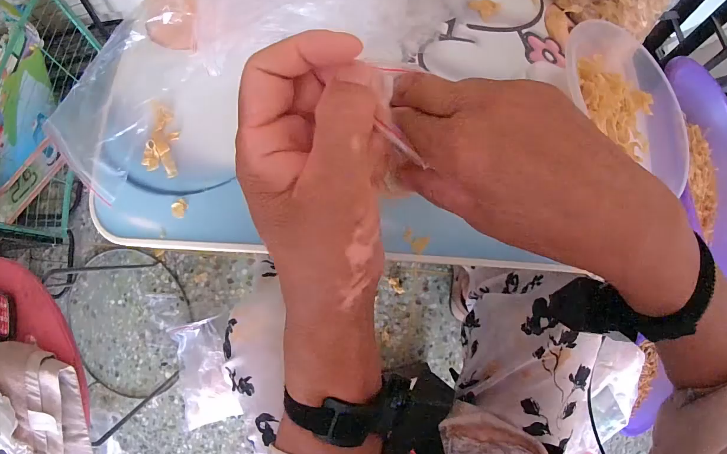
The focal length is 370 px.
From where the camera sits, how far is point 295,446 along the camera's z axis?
0.209 meters

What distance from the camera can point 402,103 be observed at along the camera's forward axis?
0.180m

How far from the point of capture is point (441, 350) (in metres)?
0.815

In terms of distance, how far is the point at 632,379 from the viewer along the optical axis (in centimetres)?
47.4

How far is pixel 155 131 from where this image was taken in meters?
0.248

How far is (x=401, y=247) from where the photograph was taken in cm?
28.7

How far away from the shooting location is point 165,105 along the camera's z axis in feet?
0.838
